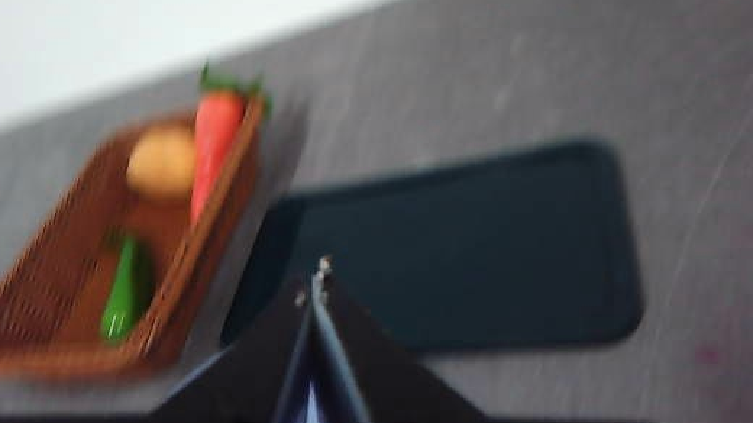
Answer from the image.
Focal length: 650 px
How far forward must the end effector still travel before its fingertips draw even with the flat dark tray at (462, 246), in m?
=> 0.270m
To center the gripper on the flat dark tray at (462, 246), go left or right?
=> right
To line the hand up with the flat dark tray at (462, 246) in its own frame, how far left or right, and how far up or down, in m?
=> right 0.097m, down 0.131m
